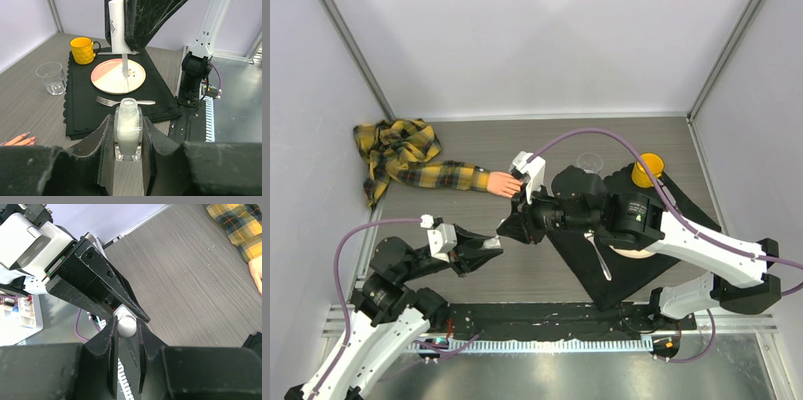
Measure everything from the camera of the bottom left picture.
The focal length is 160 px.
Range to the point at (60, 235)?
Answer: roughly 16.3 cm
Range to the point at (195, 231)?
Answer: roughly 54.3 cm
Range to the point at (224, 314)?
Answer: roughly 44.2 cm
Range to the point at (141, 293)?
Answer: roughly 54.6 cm
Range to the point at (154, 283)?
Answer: roughly 54.0 cm
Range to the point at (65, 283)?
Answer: roughly 17.4 cm
